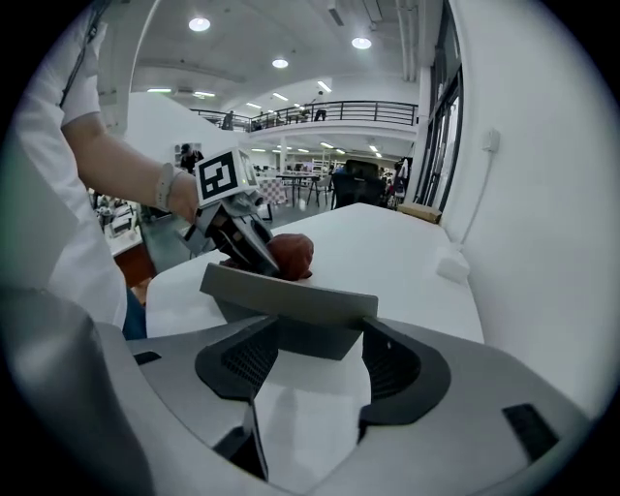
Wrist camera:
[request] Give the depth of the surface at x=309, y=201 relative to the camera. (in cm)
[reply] 421 centimeters
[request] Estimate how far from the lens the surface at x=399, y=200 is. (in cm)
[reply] 393 centimeters
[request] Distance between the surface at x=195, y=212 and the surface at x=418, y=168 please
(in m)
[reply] 4.94 meters
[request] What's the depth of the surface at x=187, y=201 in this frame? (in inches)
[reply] 7 inches
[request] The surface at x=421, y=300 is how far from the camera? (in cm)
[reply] 25 centimeters
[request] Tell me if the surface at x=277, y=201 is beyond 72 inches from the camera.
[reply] Yes
